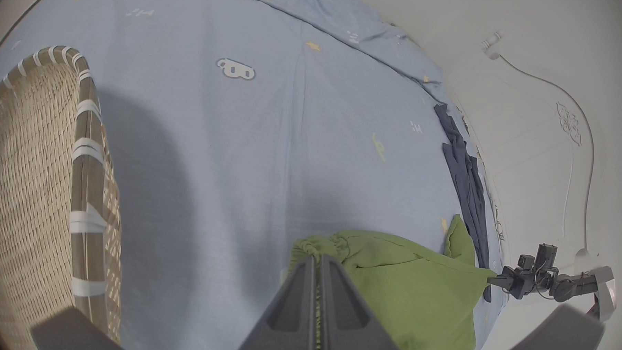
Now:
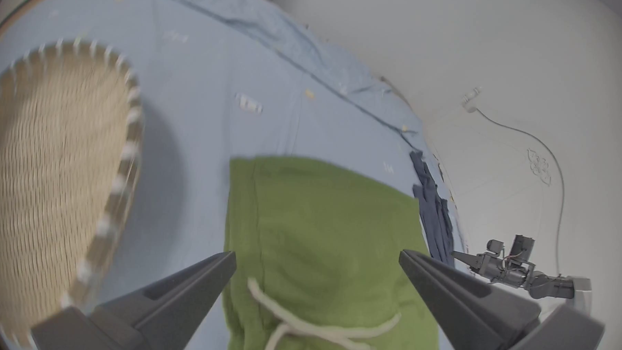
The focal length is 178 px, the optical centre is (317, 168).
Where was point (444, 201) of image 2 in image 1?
[474, 160]
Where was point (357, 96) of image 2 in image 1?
[370, 44]
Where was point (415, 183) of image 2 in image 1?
[444, 141]
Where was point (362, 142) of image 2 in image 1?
[384, 98]
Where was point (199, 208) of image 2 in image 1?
[186, 225]
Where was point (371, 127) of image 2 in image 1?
[391, 79]
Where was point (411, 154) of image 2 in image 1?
[436, 107]
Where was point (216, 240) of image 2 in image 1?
[217, 263]
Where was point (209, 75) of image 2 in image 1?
[181, 45]
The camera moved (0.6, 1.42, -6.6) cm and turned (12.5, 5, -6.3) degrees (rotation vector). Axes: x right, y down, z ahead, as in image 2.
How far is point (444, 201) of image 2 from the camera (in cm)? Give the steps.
Same point in image 1: (474, 160)
Lens distortion: too large to triangulate
Estimated depth ≈ 67.8 cm
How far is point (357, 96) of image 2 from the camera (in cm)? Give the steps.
Same point in image 1: (370, 44)
Lens distortion: too large to triangulate
Estimated depth ≈ 57.7 cm
